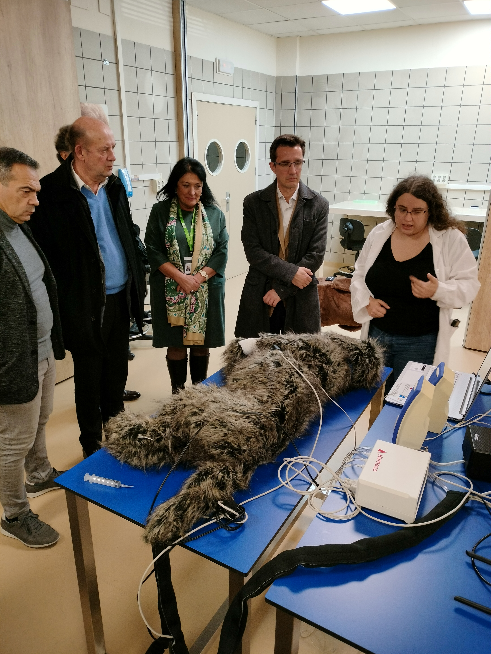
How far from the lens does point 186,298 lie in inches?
95.0

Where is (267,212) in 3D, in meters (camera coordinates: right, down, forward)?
(0.11, -0.61, 2.38)

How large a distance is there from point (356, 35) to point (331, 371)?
5391 mm

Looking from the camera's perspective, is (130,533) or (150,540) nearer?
(150,540)

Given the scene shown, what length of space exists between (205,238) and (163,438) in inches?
54.2

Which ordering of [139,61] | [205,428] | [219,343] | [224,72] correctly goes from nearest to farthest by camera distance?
[205,428] < [219,343] < [139,61] < [224,72]

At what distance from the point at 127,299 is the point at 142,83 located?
2.63 metres

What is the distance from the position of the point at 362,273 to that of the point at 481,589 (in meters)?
1.41

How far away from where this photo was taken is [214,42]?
15.2 ft

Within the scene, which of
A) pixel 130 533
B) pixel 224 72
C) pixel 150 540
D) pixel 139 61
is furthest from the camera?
pixel 224 72

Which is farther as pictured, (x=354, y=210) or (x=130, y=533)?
(x=354, y=210)

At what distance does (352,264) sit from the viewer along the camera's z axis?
20.2 feet

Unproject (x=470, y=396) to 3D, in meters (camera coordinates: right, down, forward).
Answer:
(0.81, 0.25, 1.61)

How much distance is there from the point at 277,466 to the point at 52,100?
2609 mm

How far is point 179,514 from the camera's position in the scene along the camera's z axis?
1.04 meters

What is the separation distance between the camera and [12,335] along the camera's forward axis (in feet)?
5.05

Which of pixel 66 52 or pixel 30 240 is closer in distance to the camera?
pixel 30 240

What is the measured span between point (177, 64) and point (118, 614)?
4.33 m

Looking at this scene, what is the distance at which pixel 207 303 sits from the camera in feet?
8.17

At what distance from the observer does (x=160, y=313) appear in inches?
96.7

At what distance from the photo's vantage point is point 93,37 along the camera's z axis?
131 inches

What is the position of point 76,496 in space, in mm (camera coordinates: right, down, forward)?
(-468, 470, 1240)

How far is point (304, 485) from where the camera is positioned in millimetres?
1212
